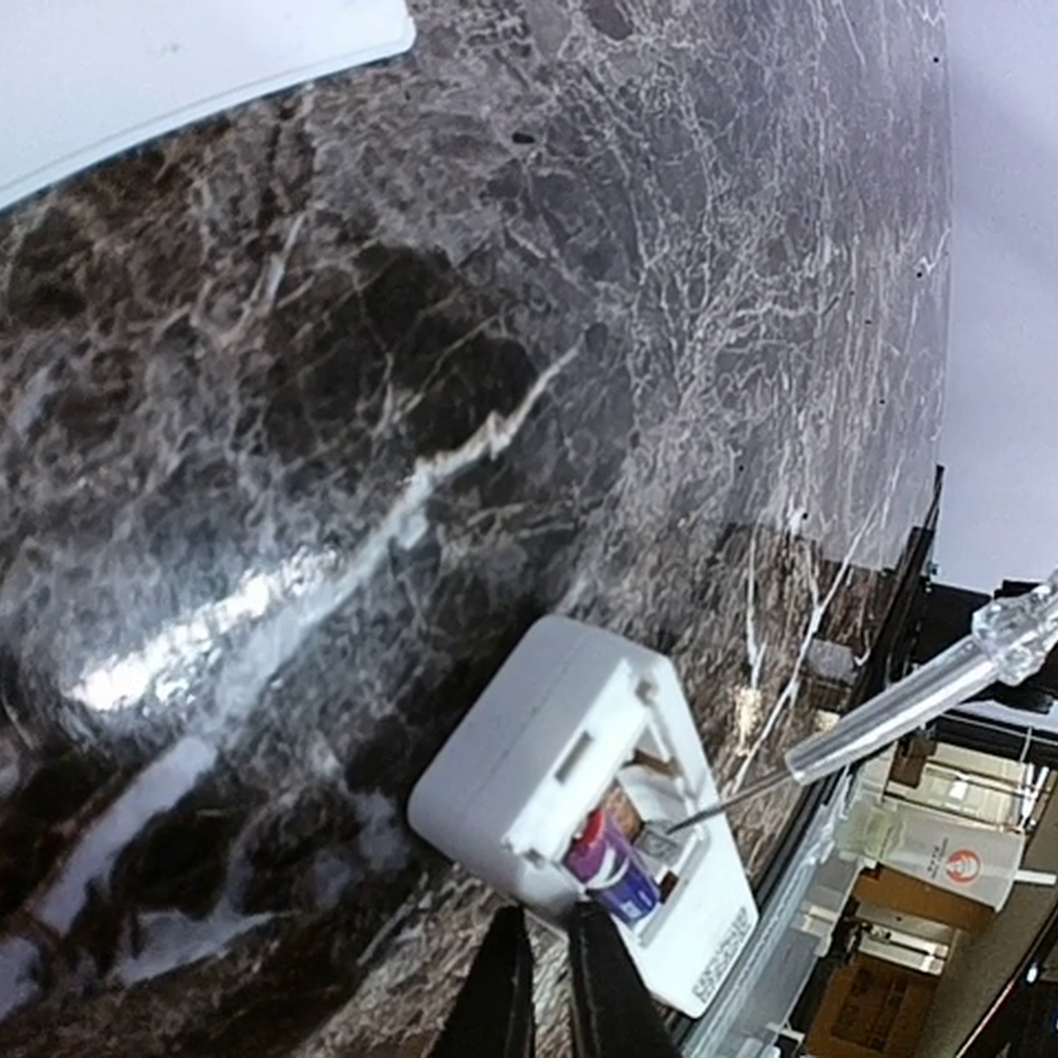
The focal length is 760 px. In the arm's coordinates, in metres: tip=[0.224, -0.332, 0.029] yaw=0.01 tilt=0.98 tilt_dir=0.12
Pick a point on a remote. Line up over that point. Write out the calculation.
Remote: pixel (532, 737)
Going straight down, the gripper lands at: (452, 883)
Error right in the image ≈ 0.003 m
Error up in the image ≈ 0.030 m
Image right, in the arm's axes = (cos(yaw), sin(yaw)) = (cos(0.01), sin(0.01)) = (1.000, 0.010)
Image up, in the arm's axes = (-sin(yaw), cos(yaw)) = (-0.010, 1.000)
Move = error right × image right + error up × image up = 0.003 × (1.000, 0.010) + 0.030 × (-0.010, 1.000) = (0.003, 0.030) m
New position = tip + move = (0.224, -0.332) + (0.003, 0.030) = (0.227, -0.302) m
Distance to move = √(0.003² + 0.030²) = 0.030 m
Lined up already (within 0.02 m)? 0.030 ≥ 0.02, so no
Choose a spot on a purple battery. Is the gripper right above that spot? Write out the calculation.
Purple battery: pixel (613, 856)
Going straight down, the gripper lands at: (452, 883)
Error right in the image ≈ 0.010 m
Error up in the image ≈ 0.009 m
Image right, in the arm's axes = (cos(yaw), sin(yaw)) = (cos(0.01), sin(0.01)) = (1.000, 0.010)
Image up, in the arm's axes = (-sin(yaw), cos(yaw)) = (-0.010, 1.000)
Move = error right × image right + error up × image up = 0.010 × (1.000, 0.010) + 0.009 × (-0.010, 1.000) = (0.010, 0.009) m
New position = tip + move = (0.224, -0.332) + (0.010, 0.009) = (0.234, -0.323) m
Distance to move = √(0.010² + 0.009²) = 0.013 m
Lined up (within 0.02 m)? 0.013 < 0.02, so yes
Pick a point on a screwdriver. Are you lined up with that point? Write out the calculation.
Screwdriver: pixel (1017, 631)
Going straight down, the gripper lands at: (452, 883)
Error right in the image ≈ 0.055 m
Error up in the image ≈ 0.033 m
Image right, in the arm's axes = (cos(yaw), sin(yaw)) = (cos(0.01), sin(0.01)) = (1.000, 0.010)
Image up, in the arm's axes = (-sin(yaw), cos(yaw)) = (-0.010, 1.000)
Move = error right × image right + error up × image up = 0.055 × (1.000, 0.010) + 0.033 × (-0.010, 1.000) = (0.055, 0.034) m
New position = tip + move = (0.224, -0.332) + (0.055, 0.034) = (0.279, -0.298) m
Distance to move = √(0.055² + 0.034²) = 0.065 m
Lined up (within 0.02 m)? 0.065 ≥ 0.02, so no
